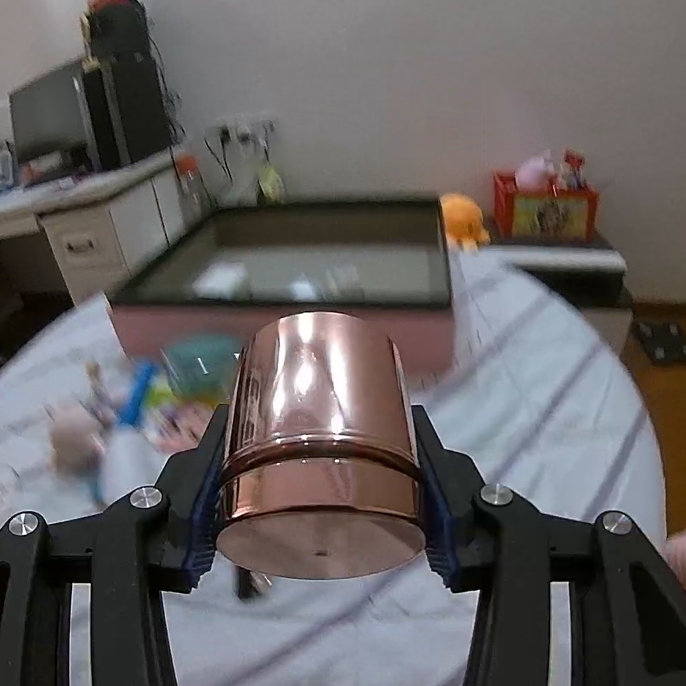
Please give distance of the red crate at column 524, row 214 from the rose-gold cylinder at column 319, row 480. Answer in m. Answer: 1.293 meters
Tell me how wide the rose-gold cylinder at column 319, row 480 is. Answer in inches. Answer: 1.7 inches
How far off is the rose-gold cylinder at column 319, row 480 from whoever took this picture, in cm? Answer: 7.7 centimeters
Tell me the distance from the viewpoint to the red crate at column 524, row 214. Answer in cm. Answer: 116.2 centimeters
